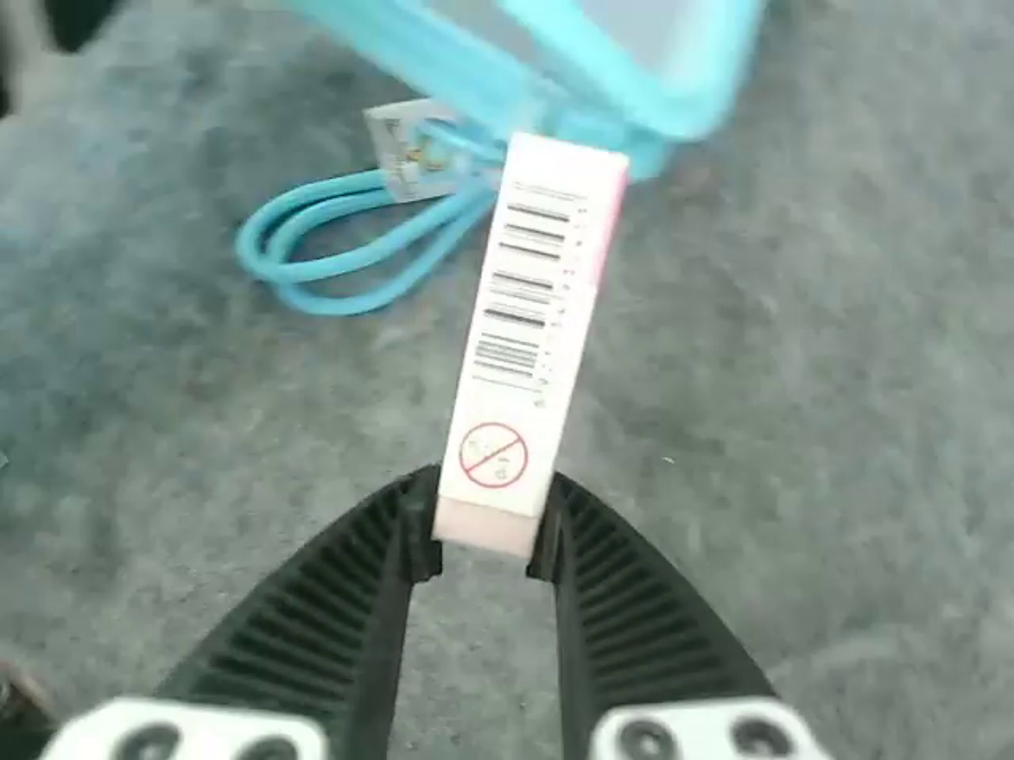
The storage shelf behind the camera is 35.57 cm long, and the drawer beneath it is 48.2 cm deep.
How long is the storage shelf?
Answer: 35.57 cm
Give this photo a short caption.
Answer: Gripper holding a small white box
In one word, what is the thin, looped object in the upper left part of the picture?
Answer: Cord
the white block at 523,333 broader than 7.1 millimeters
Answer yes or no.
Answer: Yes.
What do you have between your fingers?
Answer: A small white box with a barcode
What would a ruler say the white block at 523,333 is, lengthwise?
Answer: Roughly 64 millimeters.
